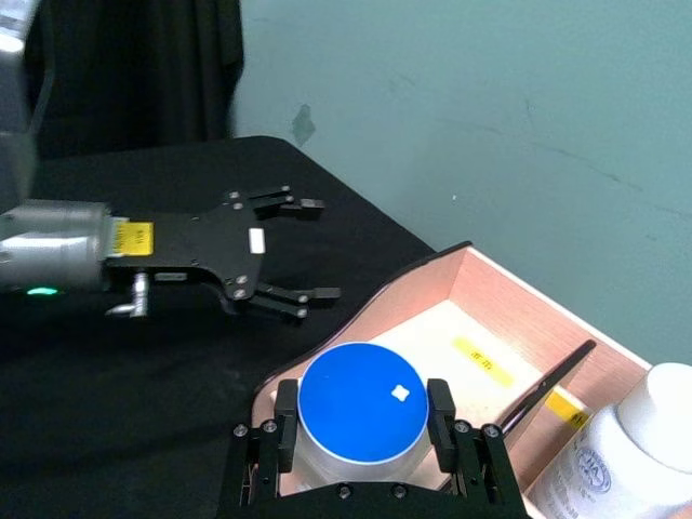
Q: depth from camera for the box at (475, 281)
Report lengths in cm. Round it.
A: 33 cm
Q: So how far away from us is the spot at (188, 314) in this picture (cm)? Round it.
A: 41 cm
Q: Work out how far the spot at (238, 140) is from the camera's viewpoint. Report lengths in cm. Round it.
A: 77 cm
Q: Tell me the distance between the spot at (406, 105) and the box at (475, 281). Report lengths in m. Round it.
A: 0.31 m
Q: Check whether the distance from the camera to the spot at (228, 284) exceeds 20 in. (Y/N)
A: N
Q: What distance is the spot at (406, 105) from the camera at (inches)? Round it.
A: 22 in
